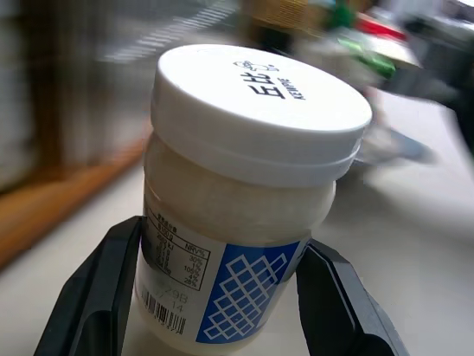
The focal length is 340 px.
**Does a 70 mm opening suffice to grasp the jar near [258, 130] across its width? (Y/N)**
Y.

**How much length does the jar near [258, 130] have?**
97 mm.

**Quick one: depth of the jar near [258, 130]?**
64 mm.

